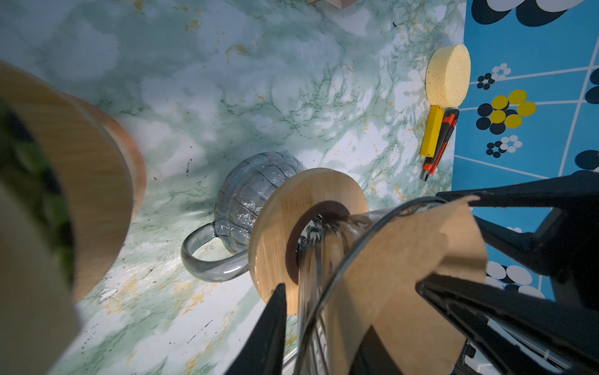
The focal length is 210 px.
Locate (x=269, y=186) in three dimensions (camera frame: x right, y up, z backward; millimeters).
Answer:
(-36, -10, -175)

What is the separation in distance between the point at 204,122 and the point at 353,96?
0.191 metres

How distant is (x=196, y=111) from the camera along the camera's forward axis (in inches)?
7.17

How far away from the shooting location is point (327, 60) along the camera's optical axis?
0.251m

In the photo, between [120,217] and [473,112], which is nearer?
[120,217]

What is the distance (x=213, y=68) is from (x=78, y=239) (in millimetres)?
150

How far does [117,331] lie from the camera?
6.99 inches

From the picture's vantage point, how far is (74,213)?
0.263 ft

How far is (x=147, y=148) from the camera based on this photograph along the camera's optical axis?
6.59 inches

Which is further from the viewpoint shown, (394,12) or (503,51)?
(503,51)

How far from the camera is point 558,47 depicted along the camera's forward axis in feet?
1.240

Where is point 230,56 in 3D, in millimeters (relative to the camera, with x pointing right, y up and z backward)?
(-75, 99, -190)

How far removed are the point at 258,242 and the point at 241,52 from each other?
0.164 m

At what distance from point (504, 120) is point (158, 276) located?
0.659 metres

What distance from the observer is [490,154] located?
50.1 centimetres

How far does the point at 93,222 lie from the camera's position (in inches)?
3.30

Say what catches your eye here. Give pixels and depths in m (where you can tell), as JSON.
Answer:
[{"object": "orange-black knife", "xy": [442, 143], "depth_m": 0.429}, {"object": "brown paper filter", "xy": [405, 259]}, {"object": "green-veined marble table", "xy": [259, 81], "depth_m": 0.209}, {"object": "flat wooden collar", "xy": [278, 227], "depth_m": 0.126}]

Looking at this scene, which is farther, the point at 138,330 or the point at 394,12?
the point at 394,12
